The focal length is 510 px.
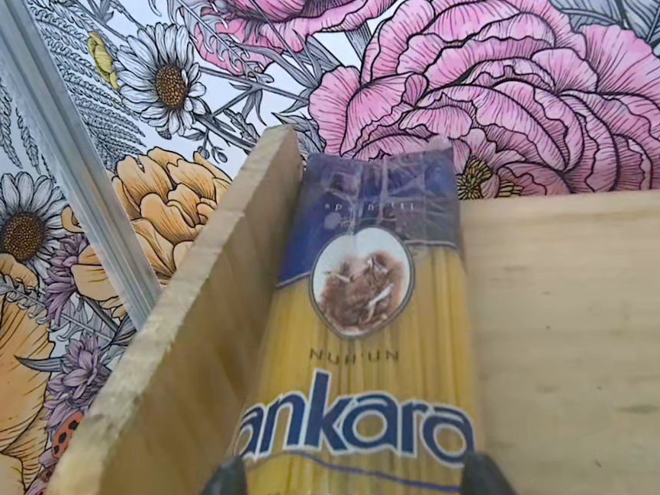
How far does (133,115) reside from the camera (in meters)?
0.599

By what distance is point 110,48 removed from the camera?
1.804 feet

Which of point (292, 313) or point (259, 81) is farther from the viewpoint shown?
point (259, 81)

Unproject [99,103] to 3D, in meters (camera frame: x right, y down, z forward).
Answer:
(-0.271, -0.161, 0.606)

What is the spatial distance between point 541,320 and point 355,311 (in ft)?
0.249

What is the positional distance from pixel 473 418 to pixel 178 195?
55.9cm

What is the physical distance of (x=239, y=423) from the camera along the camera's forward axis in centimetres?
18.7

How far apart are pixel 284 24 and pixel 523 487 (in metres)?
0.407

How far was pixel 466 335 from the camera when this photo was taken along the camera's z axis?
0.176m

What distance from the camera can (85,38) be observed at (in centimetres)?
55.6

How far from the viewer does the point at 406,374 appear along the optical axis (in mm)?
158

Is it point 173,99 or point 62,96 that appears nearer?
point 173,99

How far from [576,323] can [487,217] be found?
2.76 inches

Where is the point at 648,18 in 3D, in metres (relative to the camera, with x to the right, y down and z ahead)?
(0.228, -0.153, 0.341)

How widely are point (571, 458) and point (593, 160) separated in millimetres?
324

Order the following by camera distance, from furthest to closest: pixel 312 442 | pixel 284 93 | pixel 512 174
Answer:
pixel 284 93 > pixel 512 174 > pixel 312 442

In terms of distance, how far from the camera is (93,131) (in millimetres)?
639

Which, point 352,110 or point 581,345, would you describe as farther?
point 352,110

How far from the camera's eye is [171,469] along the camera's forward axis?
0.160m

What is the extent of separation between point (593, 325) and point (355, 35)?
1.069 ft

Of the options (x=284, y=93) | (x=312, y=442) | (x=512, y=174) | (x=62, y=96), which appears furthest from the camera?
(x=62, y=96)

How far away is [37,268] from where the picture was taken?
644 mm

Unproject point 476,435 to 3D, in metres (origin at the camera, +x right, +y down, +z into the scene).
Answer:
(0.042, 0.050, 0.152)
